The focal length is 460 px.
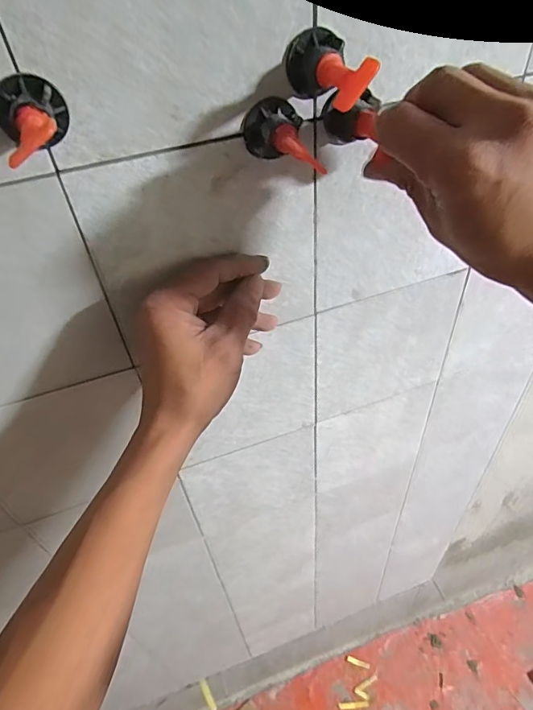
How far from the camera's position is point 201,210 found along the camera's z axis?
0.935 ft

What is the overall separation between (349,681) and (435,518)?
28.81 inches

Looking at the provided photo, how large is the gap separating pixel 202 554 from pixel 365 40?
0.564 meters

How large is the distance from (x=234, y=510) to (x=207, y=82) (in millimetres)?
450

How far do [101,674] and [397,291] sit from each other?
0.346 m

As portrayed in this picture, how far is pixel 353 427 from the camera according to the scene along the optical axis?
0.518m

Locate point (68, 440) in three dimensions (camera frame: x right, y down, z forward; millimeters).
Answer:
(-166, 72, 385)

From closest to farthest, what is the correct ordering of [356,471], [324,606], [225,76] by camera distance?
[225,76], [356,471], [324,606]

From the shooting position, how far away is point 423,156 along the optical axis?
0.199m

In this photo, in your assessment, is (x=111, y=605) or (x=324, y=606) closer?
(x=111, y=605)

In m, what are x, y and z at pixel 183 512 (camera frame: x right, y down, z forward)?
(-0.091, 0.172, 0.502)

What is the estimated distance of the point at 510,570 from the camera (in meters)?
1.375

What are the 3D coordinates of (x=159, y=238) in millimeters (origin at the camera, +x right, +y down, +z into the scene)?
(-67, -73, 287)

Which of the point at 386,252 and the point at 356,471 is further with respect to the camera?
the point at 356,471

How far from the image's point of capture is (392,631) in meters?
1.347

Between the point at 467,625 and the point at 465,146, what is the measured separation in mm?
1528

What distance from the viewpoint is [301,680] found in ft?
4.169

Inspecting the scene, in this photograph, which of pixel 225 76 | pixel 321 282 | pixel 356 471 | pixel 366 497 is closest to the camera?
pixel 225 76

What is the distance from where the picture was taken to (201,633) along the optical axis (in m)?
0.817

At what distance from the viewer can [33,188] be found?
24.2cm

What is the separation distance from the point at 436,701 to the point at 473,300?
1279 millimetres

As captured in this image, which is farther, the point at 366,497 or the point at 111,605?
the point at 366,497

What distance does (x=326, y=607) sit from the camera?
0.974 meters
